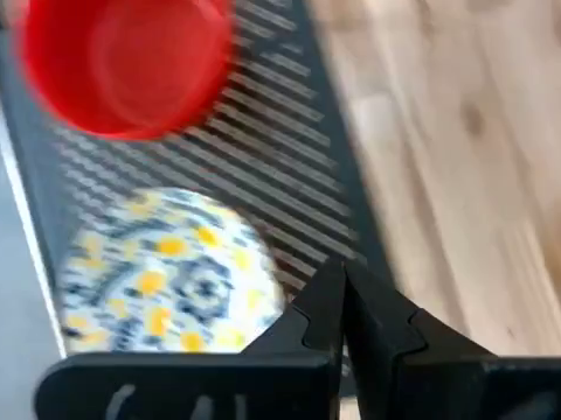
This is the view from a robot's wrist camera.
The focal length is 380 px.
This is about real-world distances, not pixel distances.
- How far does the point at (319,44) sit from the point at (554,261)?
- 327 mm
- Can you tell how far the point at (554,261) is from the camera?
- 351 mm from the camera.
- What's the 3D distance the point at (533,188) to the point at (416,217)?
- Just about 118 mm.
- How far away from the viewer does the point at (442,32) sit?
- The point at (442,32) sits about 374 mm away.
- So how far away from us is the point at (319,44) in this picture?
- Roughly 399 mm.
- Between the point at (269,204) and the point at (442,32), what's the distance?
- ~253 mm
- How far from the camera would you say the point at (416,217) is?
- Estimated at 379 mm.
